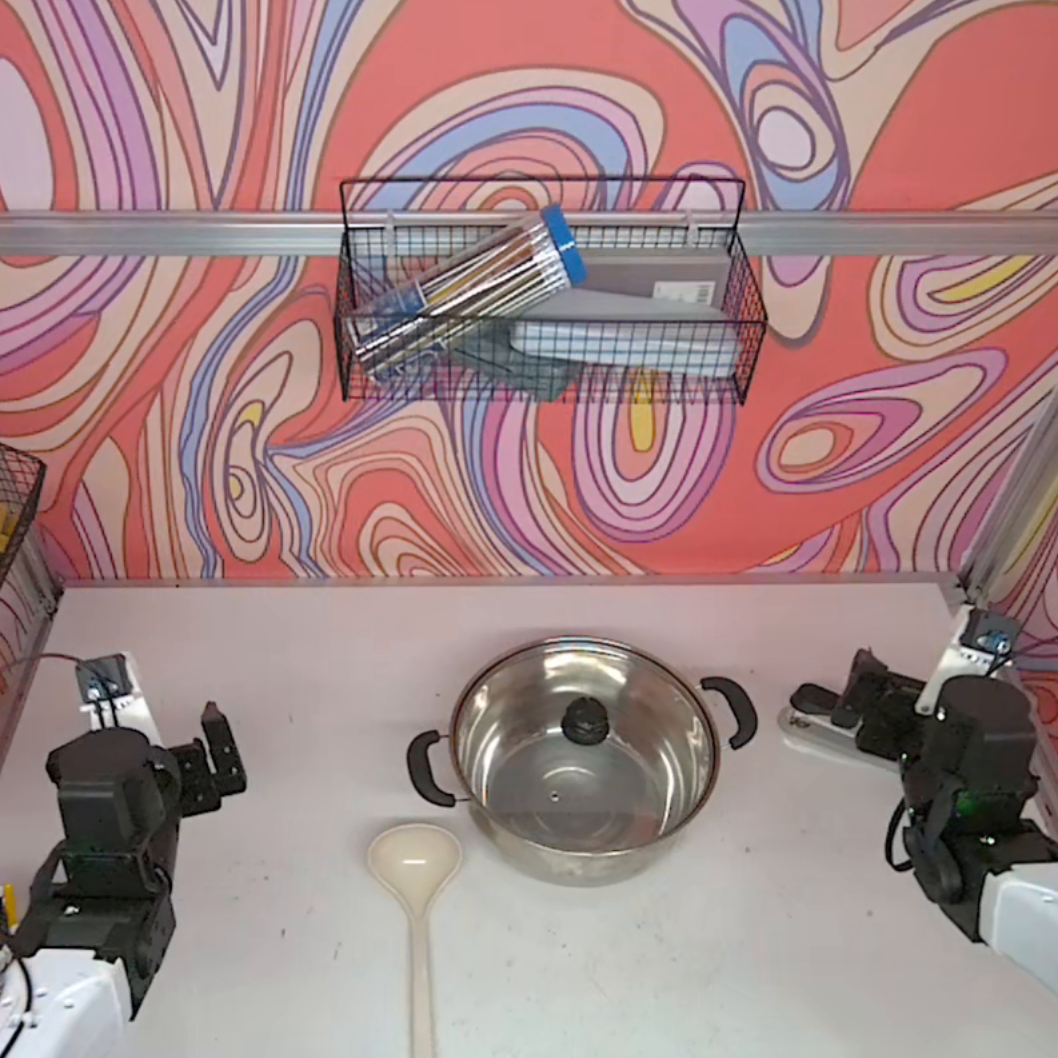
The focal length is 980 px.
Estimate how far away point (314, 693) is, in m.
1.31
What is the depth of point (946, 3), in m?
0.80
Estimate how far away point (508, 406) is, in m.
1.08
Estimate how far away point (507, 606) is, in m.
1.27
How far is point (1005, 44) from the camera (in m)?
0.81
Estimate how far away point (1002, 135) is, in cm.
87.2
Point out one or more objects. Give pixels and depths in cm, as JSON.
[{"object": "glass pot lid", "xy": [579, 745], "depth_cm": 91.5}, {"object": "cream plastic ladle", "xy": [422, 859], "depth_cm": 94.6}, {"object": "stainless steel pot", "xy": [570, 759], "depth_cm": 105.9}, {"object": "pen pack blue cap", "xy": [538, 255], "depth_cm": 79.4}, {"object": "grey white box", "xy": [637, 311], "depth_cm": 89.6}]
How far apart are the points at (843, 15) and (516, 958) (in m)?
0.86
